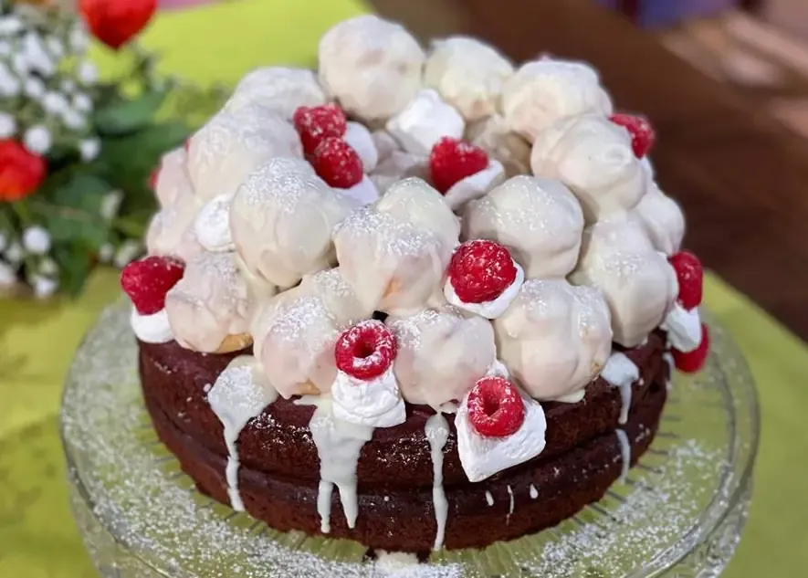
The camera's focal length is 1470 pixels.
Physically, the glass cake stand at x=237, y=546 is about 285 mm in length.
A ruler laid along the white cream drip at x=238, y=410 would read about 61 mm.
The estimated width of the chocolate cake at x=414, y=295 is 229 mm.
